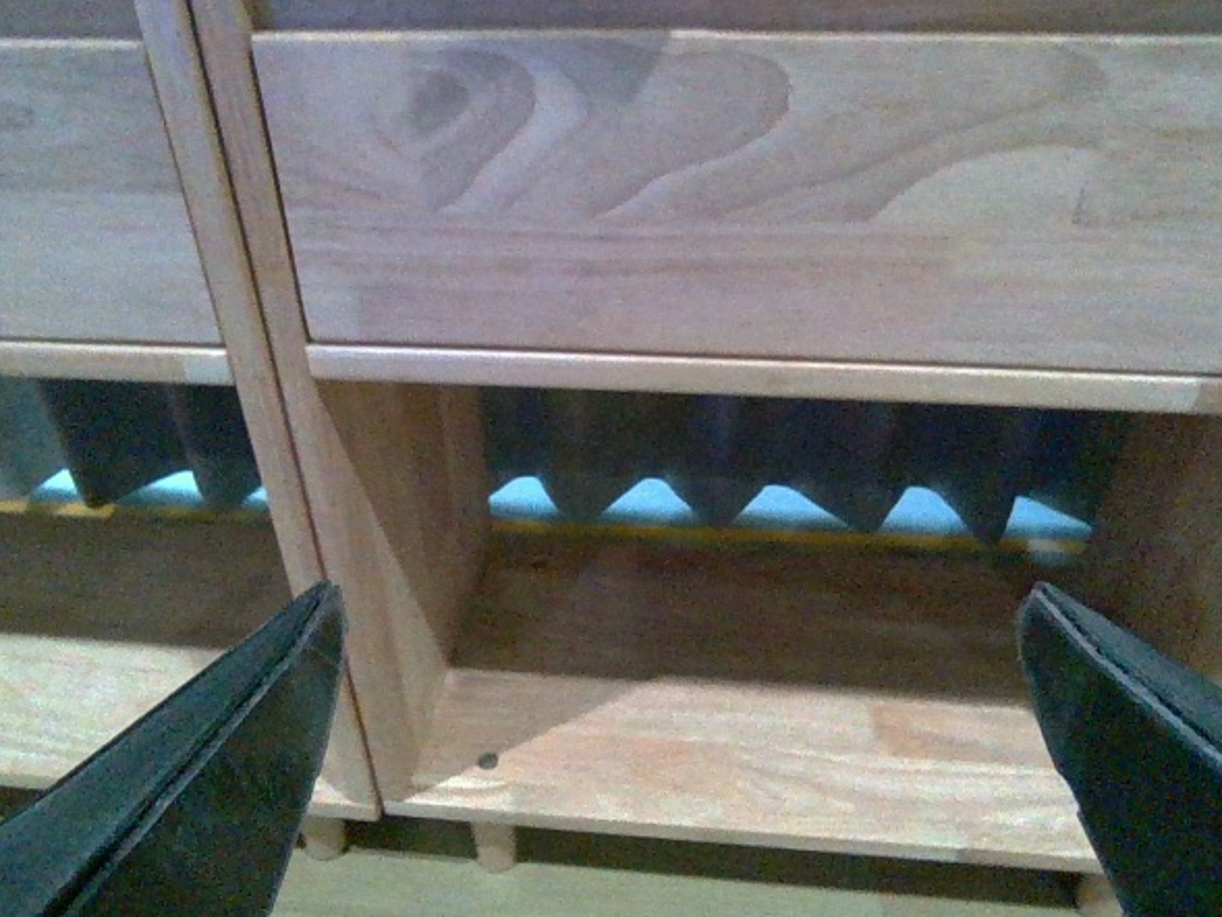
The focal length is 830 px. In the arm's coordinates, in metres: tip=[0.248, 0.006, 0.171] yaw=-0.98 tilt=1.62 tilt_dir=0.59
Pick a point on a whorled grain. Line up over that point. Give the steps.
Whorled grain: at (569, 108)
Where the gripper would land: below the picture
Gap right in the picture ≈ -0.021 m
Gap up in the picture ≈ 0.254 m
Picture right, in the arm's axes = (cos(yaw), sin(yaw)) = (cos(-0.98), sin(-0.98)) = (0.557, -0.830)
Picture up, in the arm's axes = (-sin(yaw), cos(yaw)) = (0.830, 0.557)
Move = gap right × picture right + gap up × picture up = -0.021 × (0.557, -0.830) + 0.254 × (0.830, 0.557) = (0.199, 0.159) m
Goal = tip + move = (0.248, 0.006) + (0.199, 0.159) = (0.447, 0.165) m
Distance to move = √(0.199² + 0.159²) = 0.255 m
Lined up before moving (within 0.02 m)? 0.255 ≥ 0.02, so no
